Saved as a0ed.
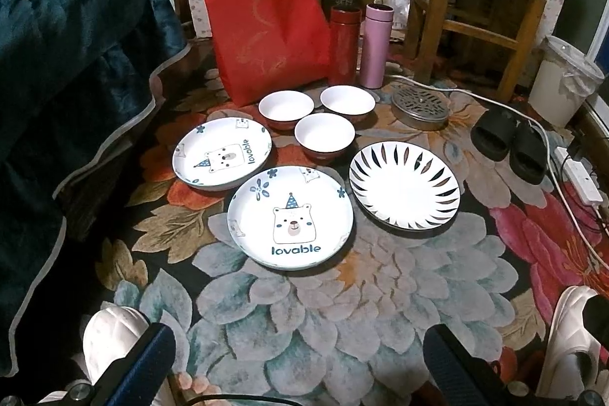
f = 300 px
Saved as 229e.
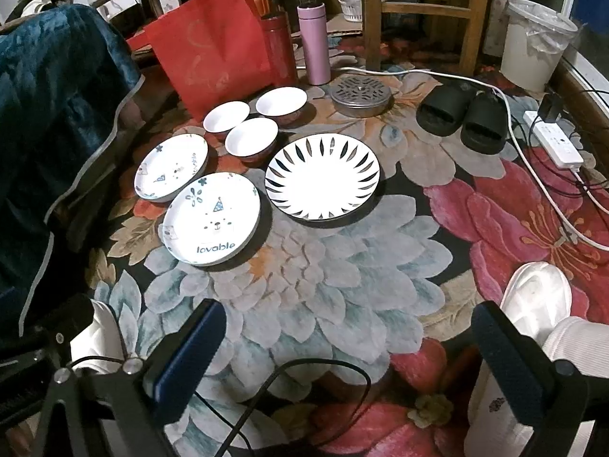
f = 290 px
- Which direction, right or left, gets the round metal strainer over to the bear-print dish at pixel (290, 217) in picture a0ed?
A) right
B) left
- B
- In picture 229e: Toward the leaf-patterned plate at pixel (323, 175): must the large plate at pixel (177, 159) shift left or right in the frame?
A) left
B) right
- B
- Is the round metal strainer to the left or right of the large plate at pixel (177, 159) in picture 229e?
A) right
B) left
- A
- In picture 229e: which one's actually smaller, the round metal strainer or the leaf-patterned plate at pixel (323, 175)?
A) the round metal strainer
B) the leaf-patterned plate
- A
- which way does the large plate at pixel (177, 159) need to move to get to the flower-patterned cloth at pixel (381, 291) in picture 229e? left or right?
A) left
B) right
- B
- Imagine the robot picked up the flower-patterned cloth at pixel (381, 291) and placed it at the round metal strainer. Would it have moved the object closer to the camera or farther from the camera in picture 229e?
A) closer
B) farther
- B
